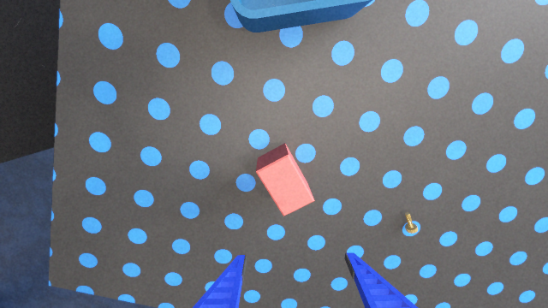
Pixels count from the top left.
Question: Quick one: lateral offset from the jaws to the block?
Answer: 4 mm left

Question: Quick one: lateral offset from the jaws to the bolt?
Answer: 137 mm right

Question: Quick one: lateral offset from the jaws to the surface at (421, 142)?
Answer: 137 mm right

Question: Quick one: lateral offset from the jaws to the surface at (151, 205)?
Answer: 143 mm left

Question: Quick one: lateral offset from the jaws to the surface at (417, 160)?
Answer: 136 mm right

